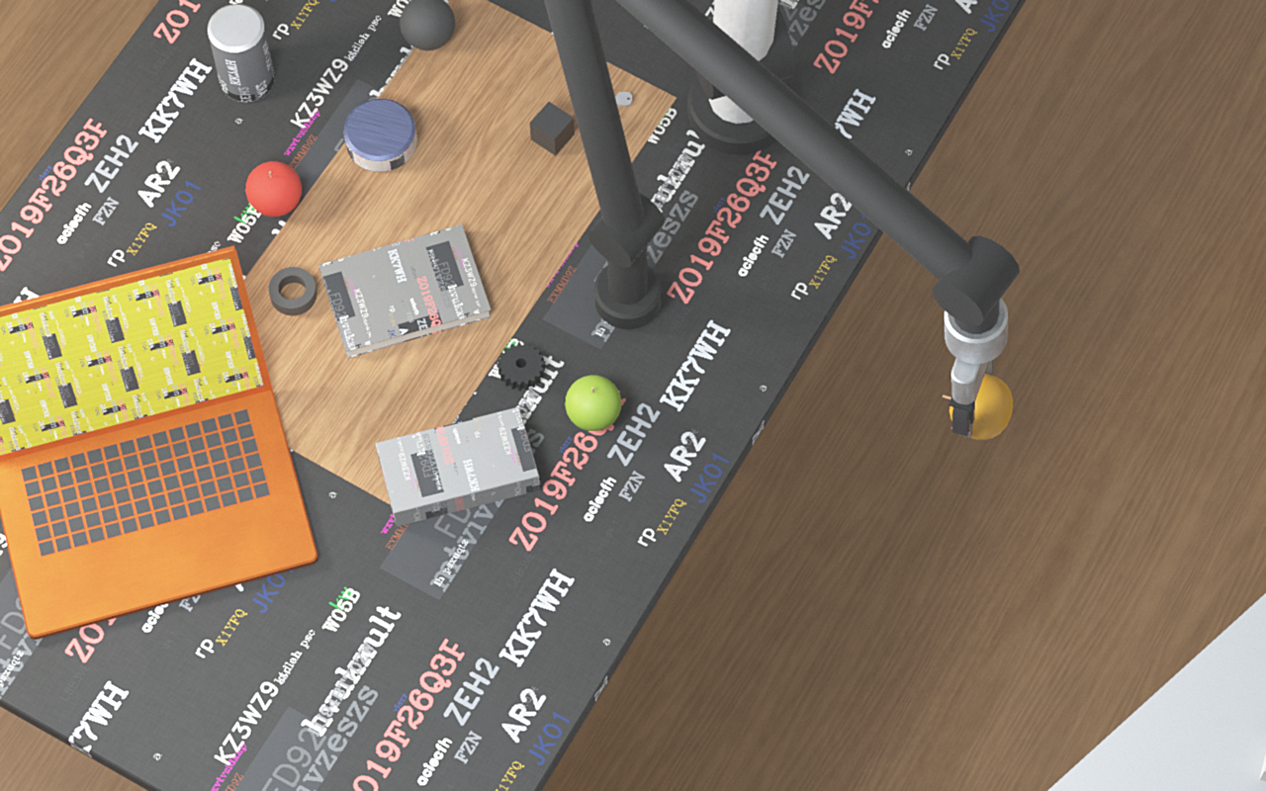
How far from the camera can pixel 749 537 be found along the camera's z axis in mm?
4410

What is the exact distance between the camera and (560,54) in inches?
127.81

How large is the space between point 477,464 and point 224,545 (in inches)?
11.68

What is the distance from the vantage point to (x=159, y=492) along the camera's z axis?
3583mm

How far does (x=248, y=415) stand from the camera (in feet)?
11.88

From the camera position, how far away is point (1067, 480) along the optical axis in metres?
4.44

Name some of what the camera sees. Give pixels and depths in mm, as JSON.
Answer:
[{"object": "box", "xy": [458, 467], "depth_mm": 3563}, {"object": "can", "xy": [380, 134], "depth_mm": 3754}]

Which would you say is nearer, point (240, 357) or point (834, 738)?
point (240, 357)

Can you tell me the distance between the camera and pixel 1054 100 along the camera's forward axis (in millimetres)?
4709

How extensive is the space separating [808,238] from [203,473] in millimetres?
755

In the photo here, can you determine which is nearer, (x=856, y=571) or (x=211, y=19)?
(x=211, y=19)

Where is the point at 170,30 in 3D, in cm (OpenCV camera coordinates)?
(-56.1, -44.3, 386.0)

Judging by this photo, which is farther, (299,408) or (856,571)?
(856,571)

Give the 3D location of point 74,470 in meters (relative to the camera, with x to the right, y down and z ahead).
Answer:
(-0.631, 0.084, 3.596)

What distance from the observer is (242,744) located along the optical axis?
3.47 m

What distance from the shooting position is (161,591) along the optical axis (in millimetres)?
3531

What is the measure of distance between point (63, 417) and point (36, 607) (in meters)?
0.22

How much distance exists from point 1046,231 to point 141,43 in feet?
4.69
